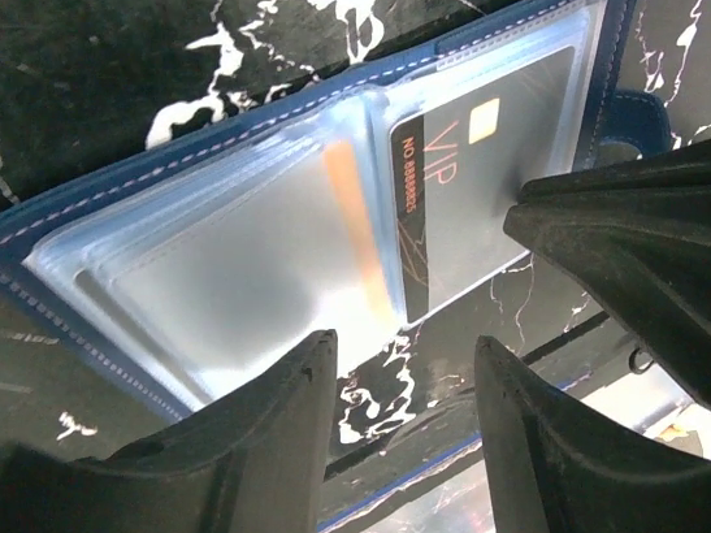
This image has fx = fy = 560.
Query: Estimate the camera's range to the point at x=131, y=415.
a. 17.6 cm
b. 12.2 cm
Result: a. 17.6 cm
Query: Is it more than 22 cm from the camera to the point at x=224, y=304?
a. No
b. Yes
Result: a. No
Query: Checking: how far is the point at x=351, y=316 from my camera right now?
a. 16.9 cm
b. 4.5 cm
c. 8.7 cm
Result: a. 16.9 cm
